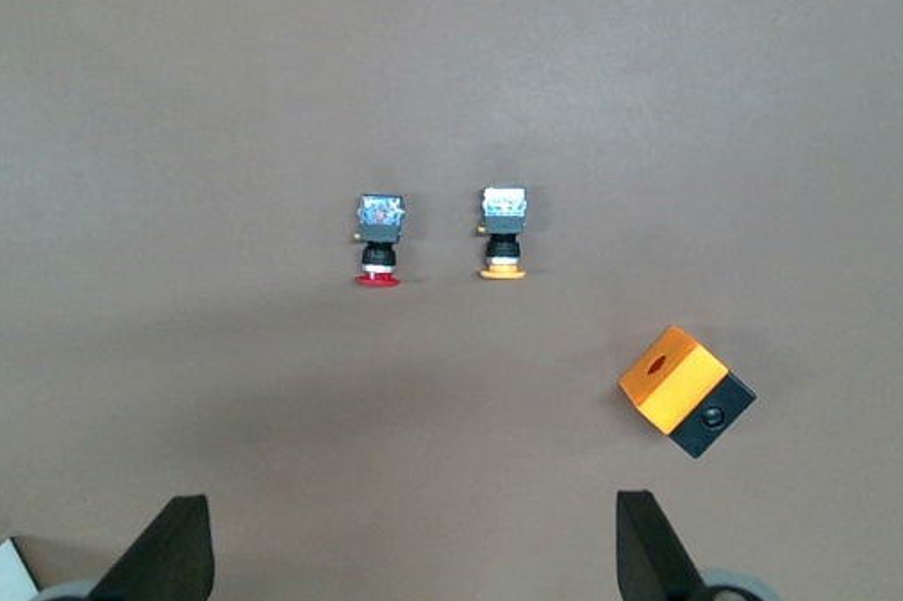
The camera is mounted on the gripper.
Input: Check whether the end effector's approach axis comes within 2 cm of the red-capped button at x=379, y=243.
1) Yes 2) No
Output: 2
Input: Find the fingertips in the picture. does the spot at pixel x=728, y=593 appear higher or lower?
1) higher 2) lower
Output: 2
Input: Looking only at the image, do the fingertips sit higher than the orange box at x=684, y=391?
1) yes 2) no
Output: 2
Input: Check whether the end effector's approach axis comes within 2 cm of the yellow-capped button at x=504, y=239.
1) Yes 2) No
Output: 2
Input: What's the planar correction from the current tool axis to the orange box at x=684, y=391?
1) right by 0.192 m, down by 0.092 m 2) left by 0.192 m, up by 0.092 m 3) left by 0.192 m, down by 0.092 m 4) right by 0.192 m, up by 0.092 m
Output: 1
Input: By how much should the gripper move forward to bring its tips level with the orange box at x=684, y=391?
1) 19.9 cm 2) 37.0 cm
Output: 2
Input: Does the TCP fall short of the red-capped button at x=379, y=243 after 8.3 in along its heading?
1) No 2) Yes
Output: 2
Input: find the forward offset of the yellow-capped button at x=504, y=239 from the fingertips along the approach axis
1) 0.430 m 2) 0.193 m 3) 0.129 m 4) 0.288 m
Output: 1
